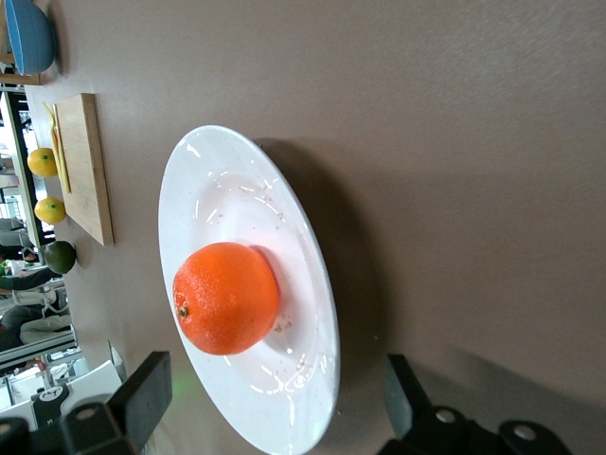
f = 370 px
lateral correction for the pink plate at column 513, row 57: no pink plate in this image
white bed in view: no
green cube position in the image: green cube not found
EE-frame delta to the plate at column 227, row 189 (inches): left by 1.8 / up by 3.0 / forward by 4.4
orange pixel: column 224, row 298
